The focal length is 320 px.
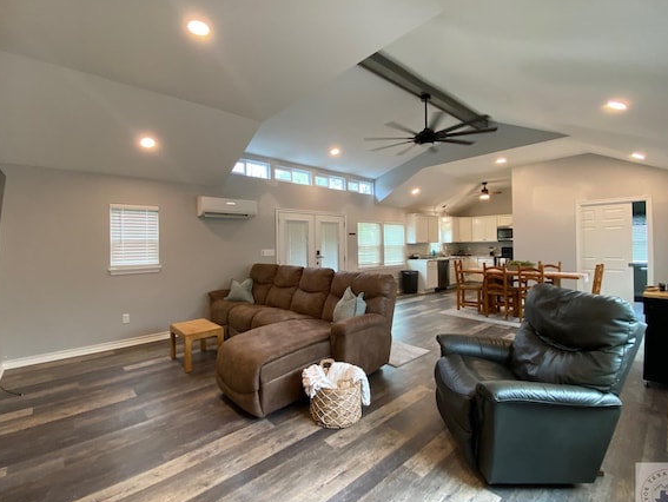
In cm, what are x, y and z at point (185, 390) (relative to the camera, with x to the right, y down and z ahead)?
(-141, 132, 304)

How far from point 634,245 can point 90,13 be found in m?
8.81

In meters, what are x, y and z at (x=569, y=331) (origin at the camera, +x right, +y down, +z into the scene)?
(1.53, 0.52, 2.14)

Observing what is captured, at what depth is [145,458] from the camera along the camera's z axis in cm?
211

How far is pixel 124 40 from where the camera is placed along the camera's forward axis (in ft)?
8.12

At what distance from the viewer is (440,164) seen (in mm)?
6919

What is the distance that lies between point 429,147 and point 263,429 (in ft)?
20.0

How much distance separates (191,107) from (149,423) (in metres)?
3.17

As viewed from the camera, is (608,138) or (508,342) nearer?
(508,342)

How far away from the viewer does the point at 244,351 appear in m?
2.69

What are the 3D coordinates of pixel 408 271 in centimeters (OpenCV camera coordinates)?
(195, 54, 858)

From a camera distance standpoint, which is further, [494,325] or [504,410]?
[494,325]

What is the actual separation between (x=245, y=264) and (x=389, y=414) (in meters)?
3.78

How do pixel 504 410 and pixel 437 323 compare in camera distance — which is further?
pixel 437 323

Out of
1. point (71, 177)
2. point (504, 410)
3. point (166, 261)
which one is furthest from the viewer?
point (166, 261)

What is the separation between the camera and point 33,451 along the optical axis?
7.11 ft

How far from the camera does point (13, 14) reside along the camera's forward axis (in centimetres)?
217

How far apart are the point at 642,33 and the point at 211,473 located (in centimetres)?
358

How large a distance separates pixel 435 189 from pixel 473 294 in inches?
119

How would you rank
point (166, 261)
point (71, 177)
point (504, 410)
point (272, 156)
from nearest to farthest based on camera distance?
point (504, 410) → point (71, 177) → point (166, 261) → point (272, 156)

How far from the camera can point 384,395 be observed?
2.94m

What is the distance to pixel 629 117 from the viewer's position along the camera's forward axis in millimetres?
3206

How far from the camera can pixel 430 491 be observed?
182cm
